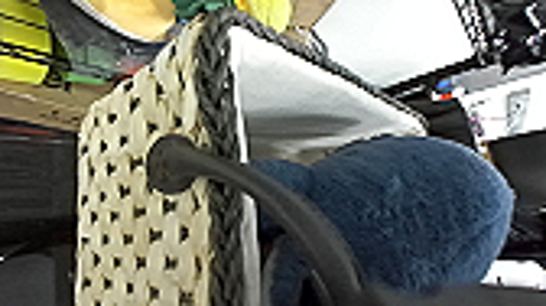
the depth at point (14, 190)?
about 83.6 cm
From point (21, 196), how far is point (14, 226)?
about 8.4 cm
Tell me if point (43, 206) is beyond 200 cm from the camera. (yes/no)
no
